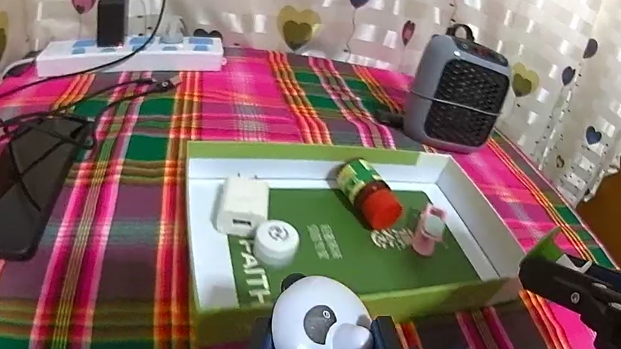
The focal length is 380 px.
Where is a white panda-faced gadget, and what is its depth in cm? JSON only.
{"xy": [318, 332], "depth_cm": 11.0}
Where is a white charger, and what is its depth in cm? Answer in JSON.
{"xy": [239, 203], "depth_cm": 24.3}
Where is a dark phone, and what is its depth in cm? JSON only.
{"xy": [14, 194], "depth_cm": 21.2}
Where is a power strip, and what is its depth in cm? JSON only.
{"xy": [177, 58], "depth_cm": 41.4}
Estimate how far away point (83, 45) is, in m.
0.385
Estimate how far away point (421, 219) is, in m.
0.296
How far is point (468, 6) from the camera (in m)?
0.539
